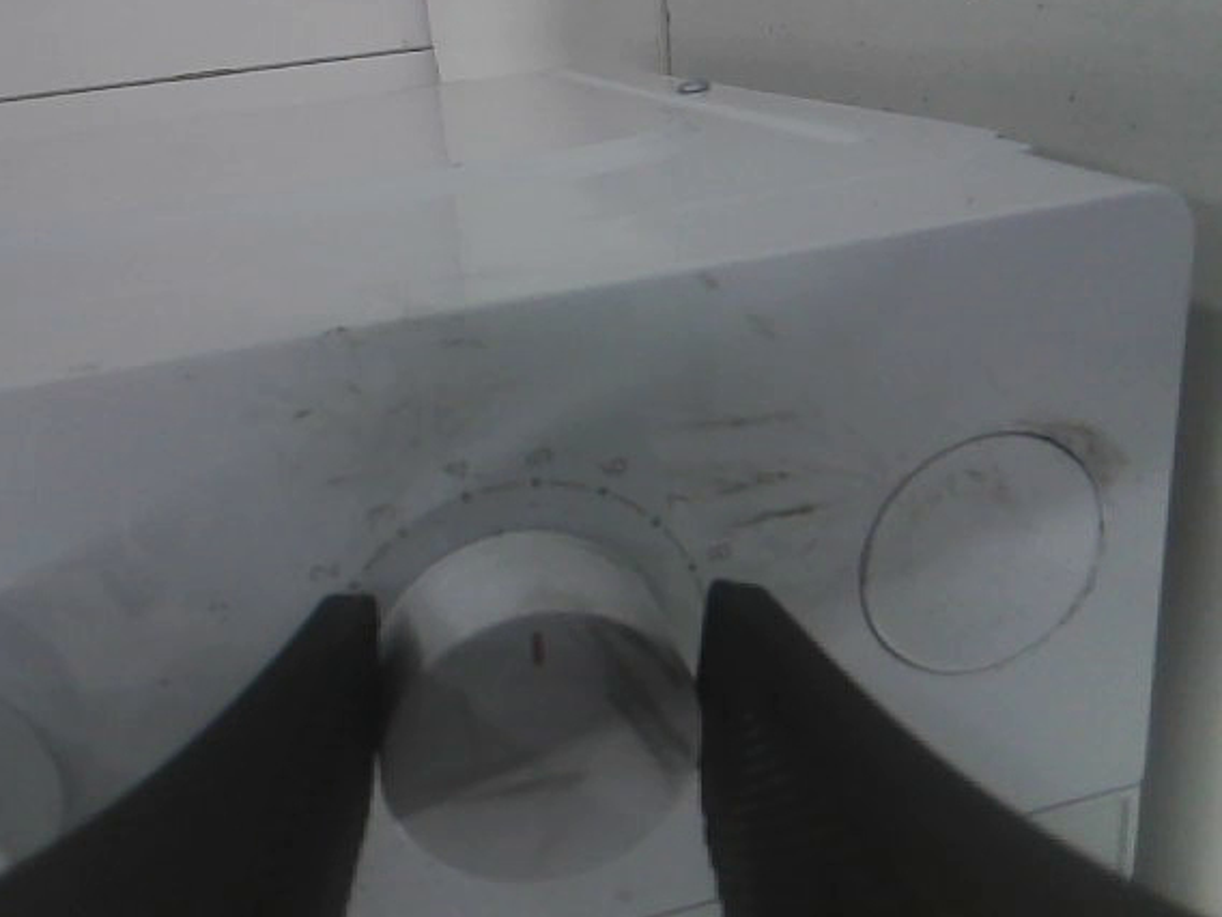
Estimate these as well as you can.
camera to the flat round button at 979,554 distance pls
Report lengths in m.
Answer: Approx. 0.144 meters.
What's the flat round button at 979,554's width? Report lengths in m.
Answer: Approx. 0.035 meters.
